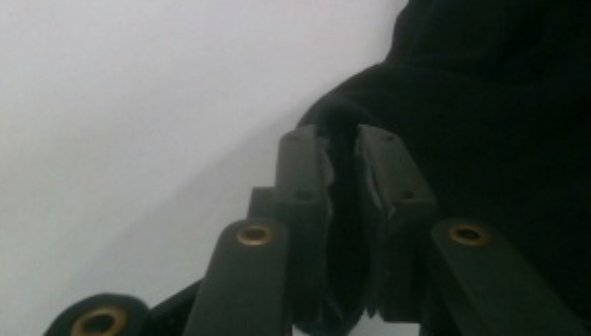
the surface at [148, 13] depth from viewpoint:
20.4 centimetres.
the surface at [467, 129] depth from viewpoint:
16.2 centimetres.
the surface at [540, 175] depth from viewpoint:
16.5 centimetres.
the surface at [27, 241] depth from viewpoint:
14.5 centimetres.
the surface at [54, 283] depth from viewpoint:
13.8 centimetres.
the surface at [471, 227] depth from viewpoint:
7.3 centimetres.
the surface at [54, 283] ↔ the surface at [471, 227] distance:
12.4 centimetres.
